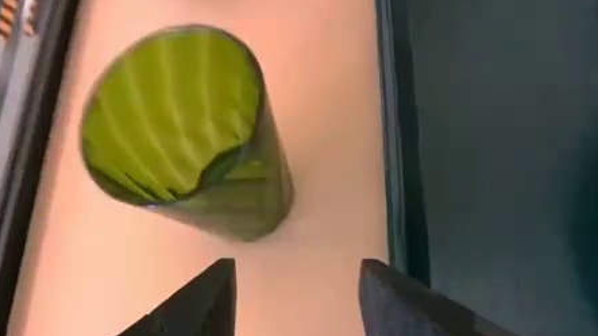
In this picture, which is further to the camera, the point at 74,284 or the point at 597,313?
the point at 74,284

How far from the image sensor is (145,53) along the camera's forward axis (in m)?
0.23

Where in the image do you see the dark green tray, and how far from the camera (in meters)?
[458,115], 0.321 meters

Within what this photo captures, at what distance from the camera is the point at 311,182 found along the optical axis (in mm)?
332

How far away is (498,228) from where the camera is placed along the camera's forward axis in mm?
278

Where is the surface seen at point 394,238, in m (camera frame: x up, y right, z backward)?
(-0.046, 0.062, -0.291)

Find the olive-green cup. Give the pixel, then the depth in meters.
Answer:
(184, 130), 0.259 meters

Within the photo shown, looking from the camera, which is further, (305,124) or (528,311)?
(305,124)

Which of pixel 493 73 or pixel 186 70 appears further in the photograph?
pixel 493 73

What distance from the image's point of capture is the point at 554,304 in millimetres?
251

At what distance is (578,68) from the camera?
31.6 cm

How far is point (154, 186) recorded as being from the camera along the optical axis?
242 mm

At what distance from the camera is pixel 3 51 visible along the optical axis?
1743 mm

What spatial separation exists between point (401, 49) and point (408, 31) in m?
0.02

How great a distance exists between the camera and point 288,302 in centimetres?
29.6

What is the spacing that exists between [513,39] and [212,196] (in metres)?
0.26

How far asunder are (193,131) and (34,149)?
8.65 inches

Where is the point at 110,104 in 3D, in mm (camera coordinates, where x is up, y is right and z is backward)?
(33, -98, -222)

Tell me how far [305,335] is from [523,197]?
0.16 m
